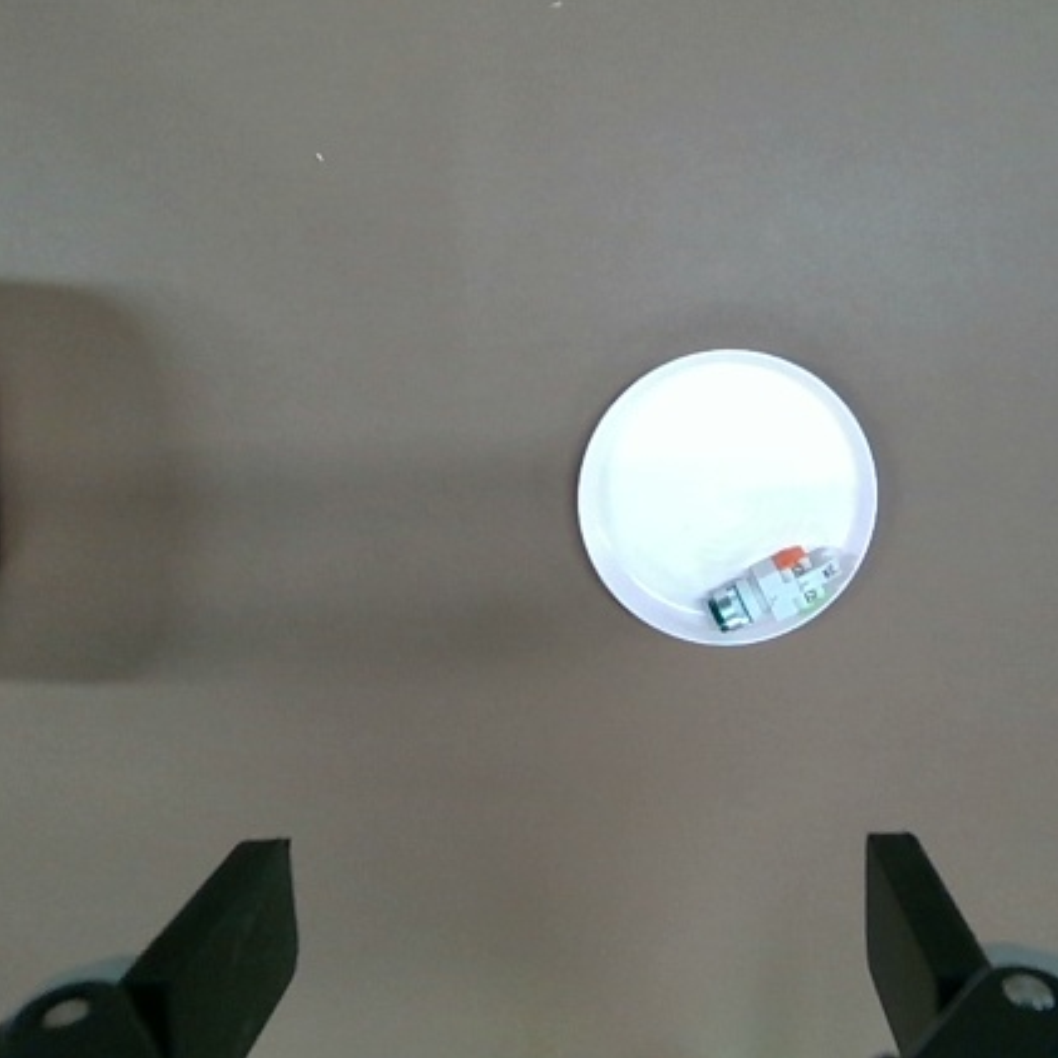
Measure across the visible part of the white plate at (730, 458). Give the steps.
True size ~ 18.3 cm
Opposite edges: (579, 497), (875, 497)
Size in the image = 875 - 579 = 296 px
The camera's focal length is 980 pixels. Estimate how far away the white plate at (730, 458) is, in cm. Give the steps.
Distance = focal length * true size / size in the image = 980 * 18.3 / 296 = 60.6 cm
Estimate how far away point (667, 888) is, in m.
0.658
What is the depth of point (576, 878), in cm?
65.7
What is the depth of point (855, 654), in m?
0.630
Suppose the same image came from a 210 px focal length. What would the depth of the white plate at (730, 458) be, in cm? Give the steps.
Distance = focal length * true size / size in the image = 210 * 18.3 / 296 = 13.0 cm
